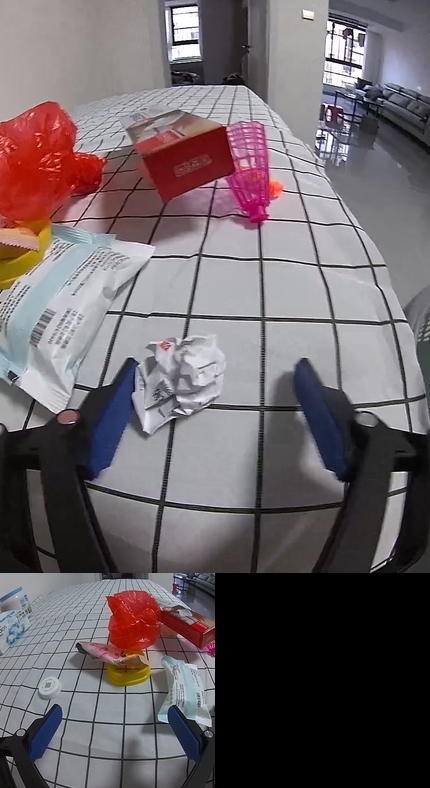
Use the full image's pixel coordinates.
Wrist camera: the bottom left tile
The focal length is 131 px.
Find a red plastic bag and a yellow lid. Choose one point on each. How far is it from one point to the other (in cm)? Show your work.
Red plastic bag: pixel (133, 622), depth ~ 17.1 cm
Yellow lid: pixel (128, 675), depth ~ 18.8 cm
Gap in the image plane ~ 7.4 cm
Depth gap = 18.8 - 17.1 = 1.7 cm
Straight-line distance = sqrt(gap in the image plane**2 + depth gap**2) = sqrt(7.4**2 + 1.7**2) = 7.6 cm
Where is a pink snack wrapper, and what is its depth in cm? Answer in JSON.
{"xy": [111, 653], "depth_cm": 19.8}
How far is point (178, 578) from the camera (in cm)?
394.9
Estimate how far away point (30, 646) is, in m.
0.30
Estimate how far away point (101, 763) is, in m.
0.12
